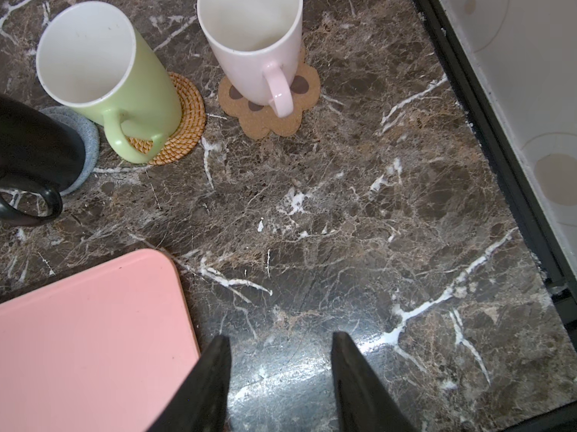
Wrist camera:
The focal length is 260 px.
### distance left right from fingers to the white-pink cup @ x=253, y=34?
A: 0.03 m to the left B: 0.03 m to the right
A

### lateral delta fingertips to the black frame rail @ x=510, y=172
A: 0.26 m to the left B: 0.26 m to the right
B

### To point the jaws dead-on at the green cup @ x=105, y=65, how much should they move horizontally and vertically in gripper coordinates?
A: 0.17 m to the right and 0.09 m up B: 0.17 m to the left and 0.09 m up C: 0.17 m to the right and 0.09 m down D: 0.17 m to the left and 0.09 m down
B

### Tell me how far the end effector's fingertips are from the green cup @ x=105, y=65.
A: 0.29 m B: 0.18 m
A

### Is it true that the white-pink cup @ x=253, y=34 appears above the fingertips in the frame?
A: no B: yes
B

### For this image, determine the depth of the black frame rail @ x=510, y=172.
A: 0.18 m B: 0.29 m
B

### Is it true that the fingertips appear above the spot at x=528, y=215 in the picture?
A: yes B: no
B

